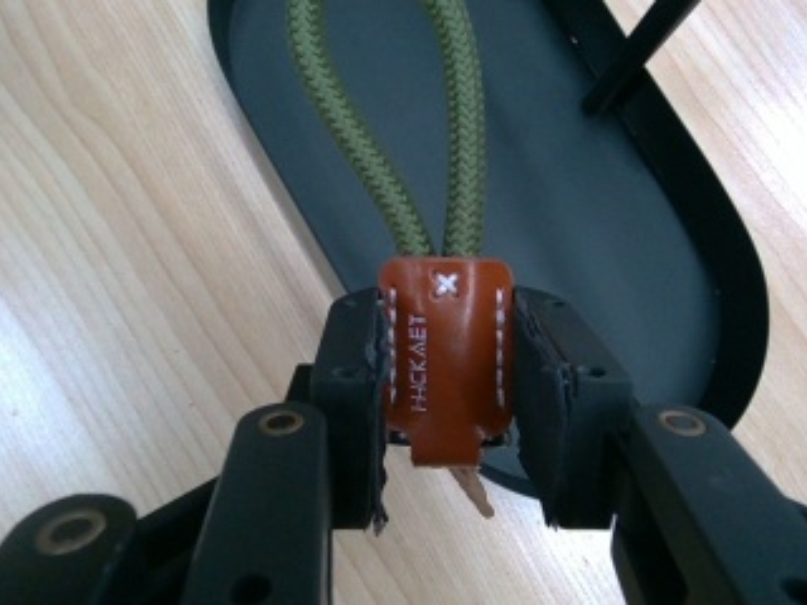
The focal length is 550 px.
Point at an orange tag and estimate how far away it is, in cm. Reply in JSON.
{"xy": [447, 296], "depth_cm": 9.5}
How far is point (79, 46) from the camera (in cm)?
24.9
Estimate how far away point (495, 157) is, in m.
0.249
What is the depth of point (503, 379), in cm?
9.6
